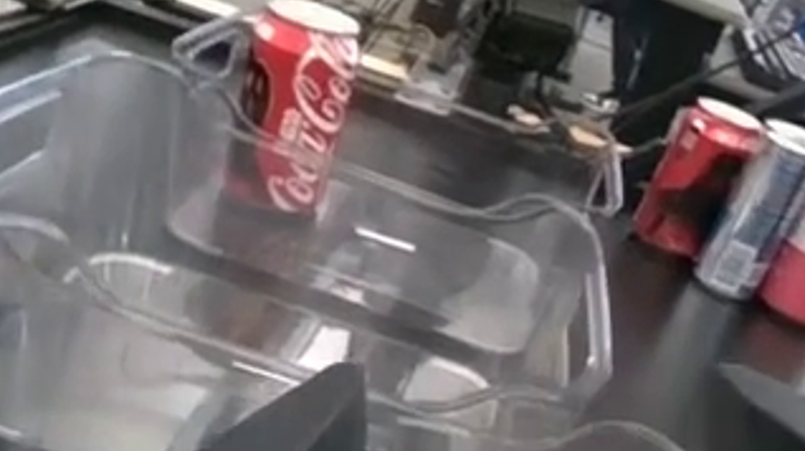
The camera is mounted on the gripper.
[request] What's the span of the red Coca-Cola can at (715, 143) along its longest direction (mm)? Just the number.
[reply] 124
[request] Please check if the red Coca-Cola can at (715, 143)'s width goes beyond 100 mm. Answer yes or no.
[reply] no
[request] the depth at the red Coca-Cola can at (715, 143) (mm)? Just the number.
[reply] 636
